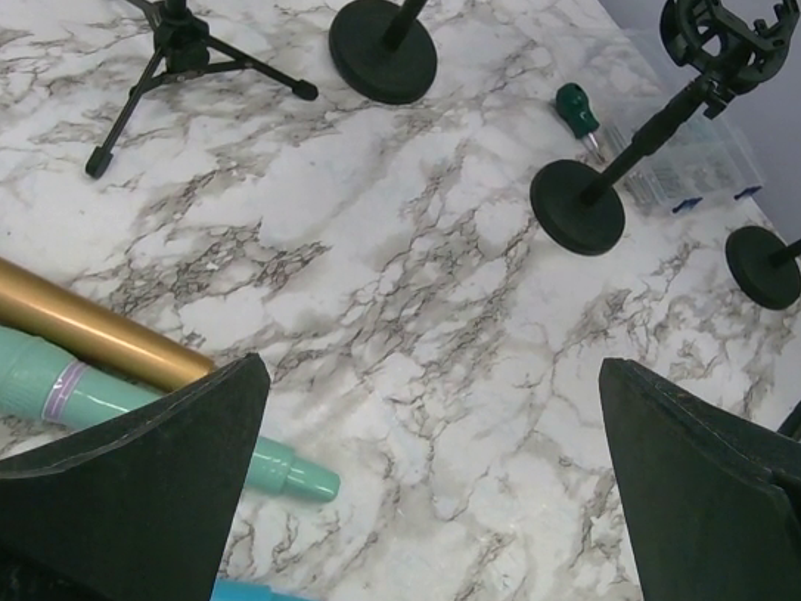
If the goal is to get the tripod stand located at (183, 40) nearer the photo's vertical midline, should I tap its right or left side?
Left
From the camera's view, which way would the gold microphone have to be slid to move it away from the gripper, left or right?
Left
